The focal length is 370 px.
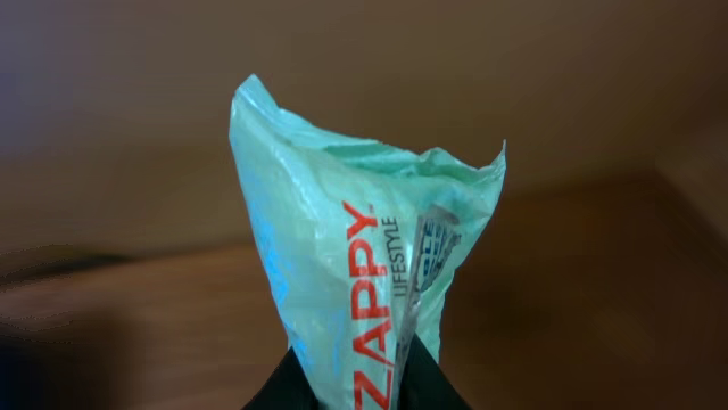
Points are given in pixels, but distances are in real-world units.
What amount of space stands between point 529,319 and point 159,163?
318mm

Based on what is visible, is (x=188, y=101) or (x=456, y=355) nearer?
(x=188, y=101)

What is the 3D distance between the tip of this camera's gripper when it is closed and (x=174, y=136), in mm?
152

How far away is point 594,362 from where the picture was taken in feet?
1.051

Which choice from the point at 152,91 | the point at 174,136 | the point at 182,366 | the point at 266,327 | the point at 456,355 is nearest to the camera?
the point at 152,91

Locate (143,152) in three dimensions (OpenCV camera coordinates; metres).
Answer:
(-0.113, -0.027, 0.192)

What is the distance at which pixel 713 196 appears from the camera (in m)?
0.480

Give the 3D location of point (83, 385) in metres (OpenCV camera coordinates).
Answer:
(-0.172, 0.112, 0.226)

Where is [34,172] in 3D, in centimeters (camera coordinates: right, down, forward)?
(-16.2, -1.6, 18.2)

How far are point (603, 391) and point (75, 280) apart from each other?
421 mm

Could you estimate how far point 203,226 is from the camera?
0.262 meters

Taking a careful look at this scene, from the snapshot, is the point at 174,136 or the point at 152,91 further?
the point at 174,136

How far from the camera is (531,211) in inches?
15.96

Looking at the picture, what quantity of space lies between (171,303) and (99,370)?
0.182 feet

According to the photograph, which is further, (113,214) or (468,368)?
(468,368)

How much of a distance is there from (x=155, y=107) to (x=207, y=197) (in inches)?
3.09

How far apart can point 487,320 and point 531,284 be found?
68 mm

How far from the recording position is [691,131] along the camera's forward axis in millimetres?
394

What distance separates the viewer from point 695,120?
0.375 m

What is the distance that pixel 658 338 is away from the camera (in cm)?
35.1

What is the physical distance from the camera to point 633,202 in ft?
1.500

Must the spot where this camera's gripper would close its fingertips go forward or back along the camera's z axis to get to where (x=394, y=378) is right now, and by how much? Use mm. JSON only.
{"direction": "back", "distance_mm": 33}

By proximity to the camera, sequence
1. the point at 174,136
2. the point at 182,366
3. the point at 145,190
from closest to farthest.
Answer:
1. the point at 174,136
2. the point at 145,190
3. the point at 182,366

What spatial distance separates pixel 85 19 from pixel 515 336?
1.146ft

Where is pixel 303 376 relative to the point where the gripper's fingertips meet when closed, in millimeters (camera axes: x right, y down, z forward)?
(-10, -5, -30)

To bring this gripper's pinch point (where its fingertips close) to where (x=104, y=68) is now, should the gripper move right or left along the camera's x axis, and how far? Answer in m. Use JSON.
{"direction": "left", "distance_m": 0.104}

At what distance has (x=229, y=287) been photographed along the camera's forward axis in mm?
281
